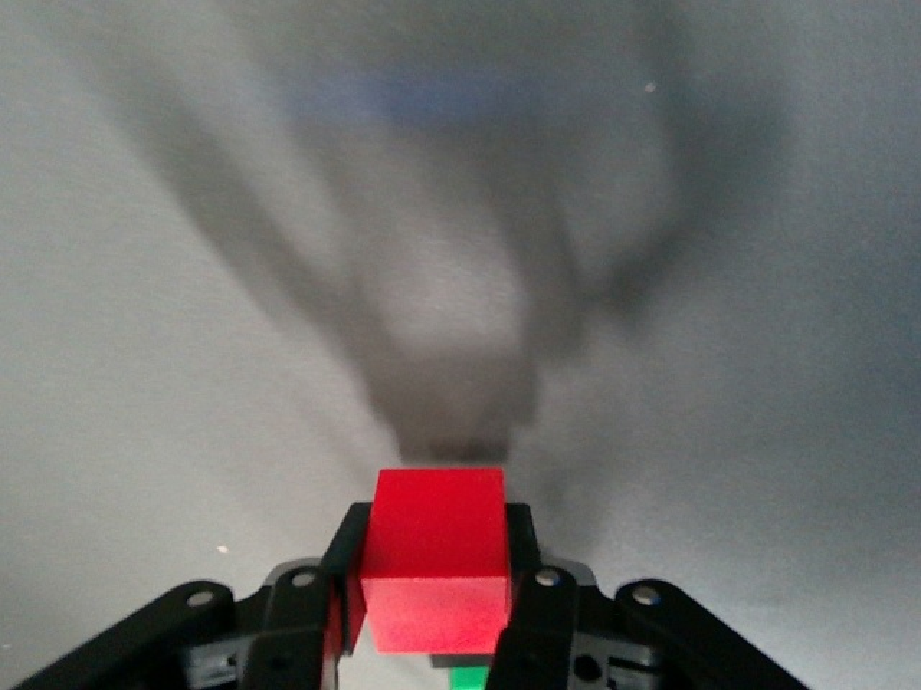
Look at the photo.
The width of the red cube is 0.035 m.
